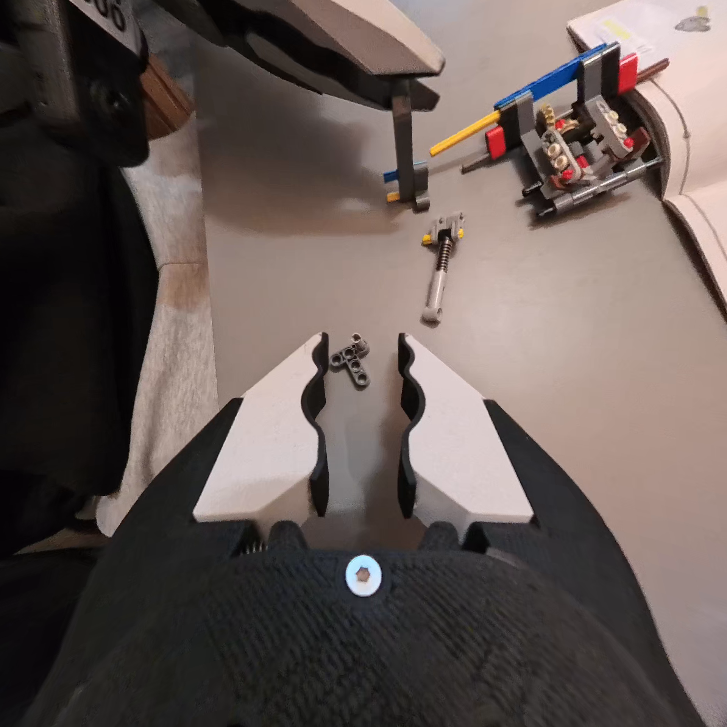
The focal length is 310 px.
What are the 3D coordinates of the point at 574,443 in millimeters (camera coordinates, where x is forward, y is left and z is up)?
(147, -102, -39)

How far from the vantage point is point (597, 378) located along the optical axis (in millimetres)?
151

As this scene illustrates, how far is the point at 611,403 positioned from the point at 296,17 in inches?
8.29

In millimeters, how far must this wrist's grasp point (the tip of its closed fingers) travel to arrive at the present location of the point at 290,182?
128

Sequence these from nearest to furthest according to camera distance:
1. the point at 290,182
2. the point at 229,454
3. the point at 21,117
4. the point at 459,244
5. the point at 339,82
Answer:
the point at 229,454
the point at 339,82
the point at 459,244
the point at 290,182
the point at 21,117

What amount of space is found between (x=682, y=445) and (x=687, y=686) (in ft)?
0.32

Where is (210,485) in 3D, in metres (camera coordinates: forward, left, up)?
(0.068, 0.034, -0.027)

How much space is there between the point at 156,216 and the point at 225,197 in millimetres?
115

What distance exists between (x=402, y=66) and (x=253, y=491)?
0.516 ft

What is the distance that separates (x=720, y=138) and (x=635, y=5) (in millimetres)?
108

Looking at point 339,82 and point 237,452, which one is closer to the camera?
point 237,452

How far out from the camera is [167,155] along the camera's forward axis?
1.003 ft

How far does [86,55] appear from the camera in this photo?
13.6cm

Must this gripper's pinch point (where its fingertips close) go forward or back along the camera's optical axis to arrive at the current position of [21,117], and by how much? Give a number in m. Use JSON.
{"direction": "forward", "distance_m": 0.086}

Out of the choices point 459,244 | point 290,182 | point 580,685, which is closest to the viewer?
point 580,685

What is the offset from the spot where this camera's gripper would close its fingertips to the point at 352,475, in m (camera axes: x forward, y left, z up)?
(0.010, 0.006, -0.074)

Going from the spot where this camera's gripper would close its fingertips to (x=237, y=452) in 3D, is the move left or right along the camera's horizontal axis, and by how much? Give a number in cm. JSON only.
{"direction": "left", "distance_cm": 3.1}

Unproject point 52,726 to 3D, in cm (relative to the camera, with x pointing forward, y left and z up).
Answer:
(3.8, 3.9, -4.6)

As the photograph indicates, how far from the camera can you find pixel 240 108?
0.22m

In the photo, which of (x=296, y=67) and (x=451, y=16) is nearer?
(x=296, y=67)

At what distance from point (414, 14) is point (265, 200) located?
0.17m

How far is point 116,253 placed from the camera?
9.59 inches

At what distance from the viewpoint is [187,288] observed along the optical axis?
0.888 feet

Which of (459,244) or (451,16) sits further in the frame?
(451,16)

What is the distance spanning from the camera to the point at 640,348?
5.91 inches

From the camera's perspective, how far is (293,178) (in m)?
0.20

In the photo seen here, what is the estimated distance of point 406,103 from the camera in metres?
0.13
